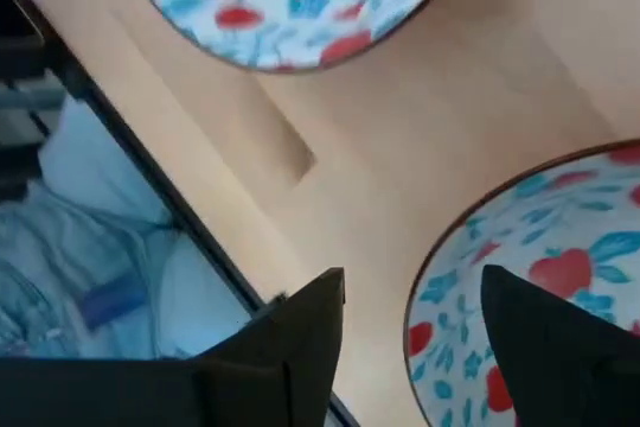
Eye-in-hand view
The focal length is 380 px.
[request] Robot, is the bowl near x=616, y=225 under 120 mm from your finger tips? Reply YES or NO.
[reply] YES.
